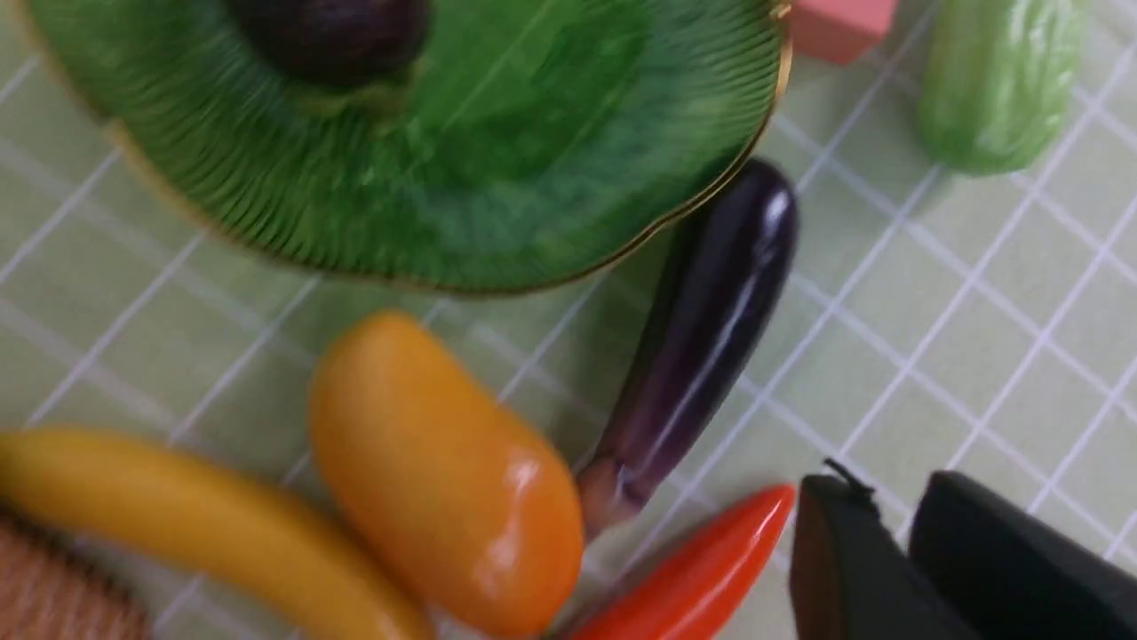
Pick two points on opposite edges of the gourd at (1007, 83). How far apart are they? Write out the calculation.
Physical size: about 5.3 cm
Edge pixels: (927, 68), (1069, 95)
Size in the image = sqrt((1069 - 927)^2 + (95 - 68)^2) = 145 px
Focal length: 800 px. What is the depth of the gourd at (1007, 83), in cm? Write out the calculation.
Distance = focal length * physical size / size in the image = 800 * 5.3 / 145 = 29.2 cm
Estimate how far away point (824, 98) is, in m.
0.336
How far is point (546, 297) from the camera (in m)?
0.311
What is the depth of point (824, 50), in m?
0.311
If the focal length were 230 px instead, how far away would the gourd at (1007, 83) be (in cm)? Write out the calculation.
Distance = focal length * physical size / size in the image = 230 * 5.3 / 145 = 8.4 cm
